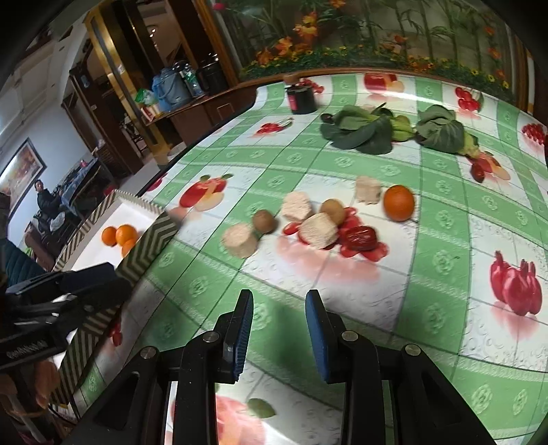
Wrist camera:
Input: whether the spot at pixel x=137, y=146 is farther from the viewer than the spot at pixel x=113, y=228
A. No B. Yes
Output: B
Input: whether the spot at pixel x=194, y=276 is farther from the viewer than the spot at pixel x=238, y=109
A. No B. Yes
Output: A
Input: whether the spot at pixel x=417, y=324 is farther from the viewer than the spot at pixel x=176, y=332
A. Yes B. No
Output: B
